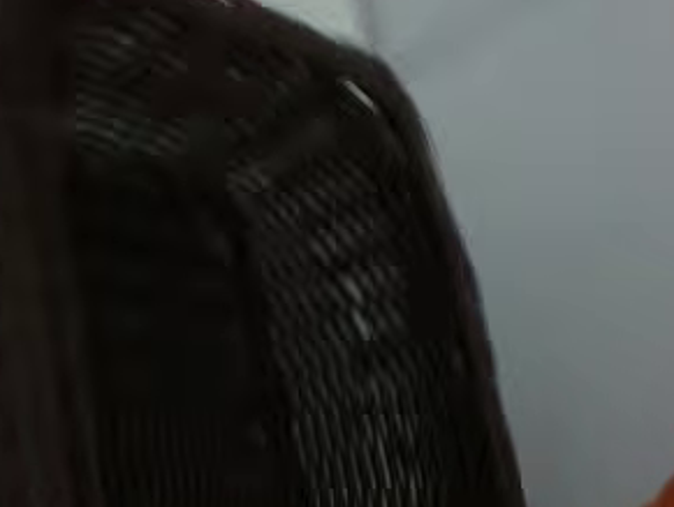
Prompt: Camera-to-point at (297, 70) range?
Response: 0.546 m

Prompt: How far from the point at (195, 153) is the point at (665, 265)?
Response: 0.215 m

Prompt: From where this photo was taken, how far away is the point at (195, 153)?
Response: 0.562 m

Prompt: what depth is the point at (339, 207) at
Response: 0.566 m

Prompt: what is distance of the point at (339, 216) to the camera
Response: 0.566 m

Prompt: What's the depth of the point at (665, 265) in this frame?
Response: 0.623 m

